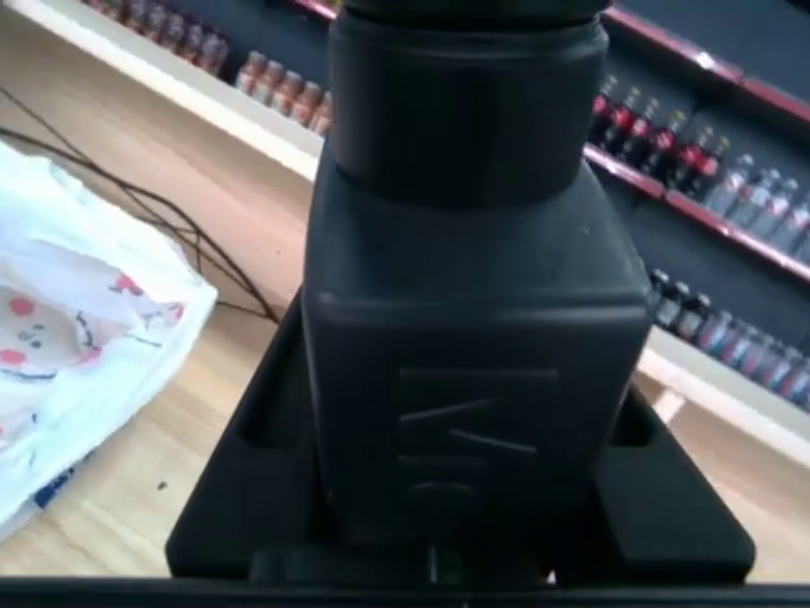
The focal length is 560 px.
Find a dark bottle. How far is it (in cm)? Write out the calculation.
Position in the image: (635, 146)
Endpoints: (626, 162), (657, 102)
Apparent size = sqrt((657 - 626)^2 + (162 - 102)^2) = 68 px
True size ≈ 25.6 cm
Distance from the camera = focal length * true size / apparent size = 560 * 25.6 / 68 = 210.8 cm
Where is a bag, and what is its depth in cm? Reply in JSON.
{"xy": [31, 304], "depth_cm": 40.7}
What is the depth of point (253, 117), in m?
0.50
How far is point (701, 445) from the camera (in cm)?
53.8
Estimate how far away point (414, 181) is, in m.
0.06
